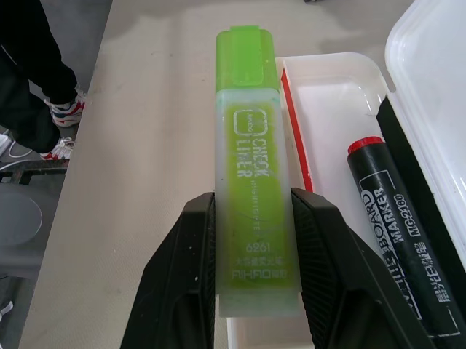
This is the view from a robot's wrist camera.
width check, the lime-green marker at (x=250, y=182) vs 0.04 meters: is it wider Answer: no
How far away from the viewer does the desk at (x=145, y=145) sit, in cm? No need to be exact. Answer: I'd say 17 centimeters.
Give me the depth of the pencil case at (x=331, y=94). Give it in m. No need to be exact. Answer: Its depth is about 0.17 meters.
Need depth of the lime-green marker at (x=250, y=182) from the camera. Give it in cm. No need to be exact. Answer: That's 9 centimeters.
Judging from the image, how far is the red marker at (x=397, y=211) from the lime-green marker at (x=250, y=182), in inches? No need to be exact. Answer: Close to 3 inches.
